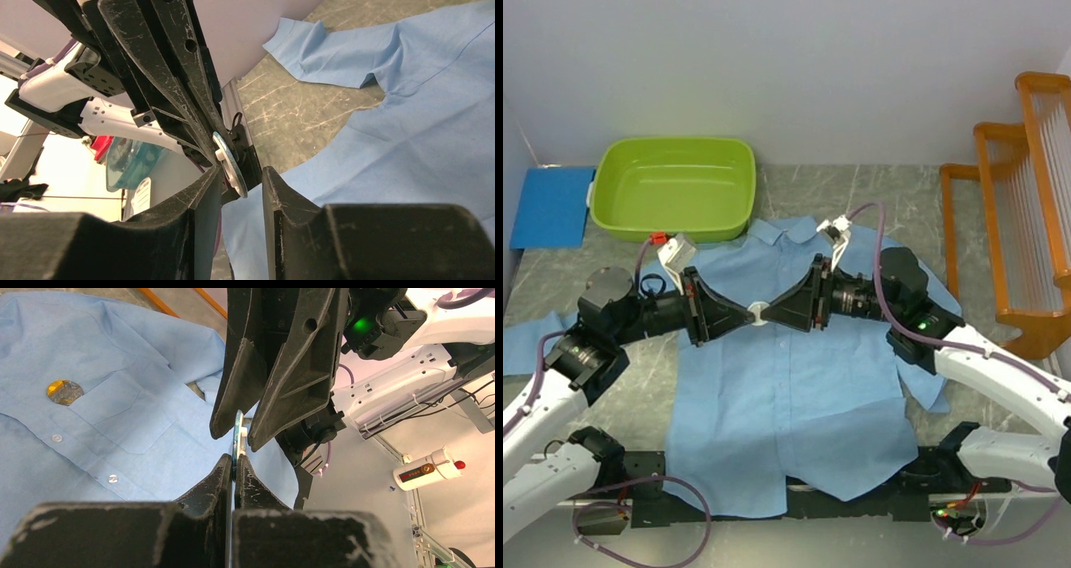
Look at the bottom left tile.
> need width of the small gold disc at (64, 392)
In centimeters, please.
4.1 centimeters
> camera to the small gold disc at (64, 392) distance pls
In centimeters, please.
It's 36.6 centimeters away.
